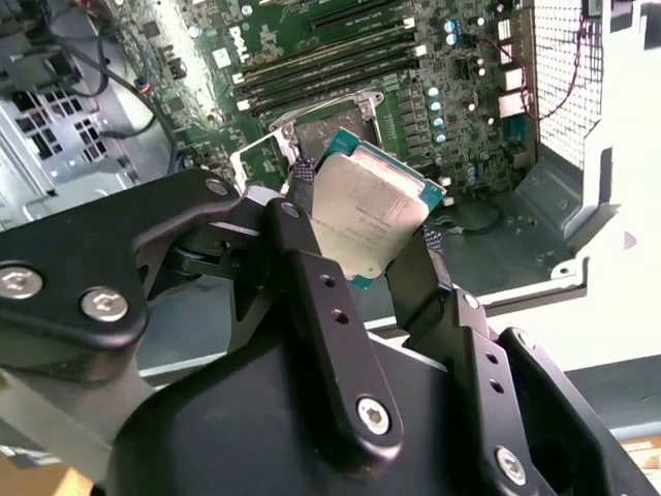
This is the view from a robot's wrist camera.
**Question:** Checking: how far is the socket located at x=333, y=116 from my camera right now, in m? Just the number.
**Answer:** 0.354

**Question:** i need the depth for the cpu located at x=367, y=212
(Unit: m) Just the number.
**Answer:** 0.142

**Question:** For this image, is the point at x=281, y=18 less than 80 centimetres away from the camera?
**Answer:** yep

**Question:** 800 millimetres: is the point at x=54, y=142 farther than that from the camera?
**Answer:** nope

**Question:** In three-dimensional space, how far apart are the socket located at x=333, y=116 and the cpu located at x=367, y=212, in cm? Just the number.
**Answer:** 23.5

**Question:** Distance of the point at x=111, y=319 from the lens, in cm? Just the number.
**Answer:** 6.1

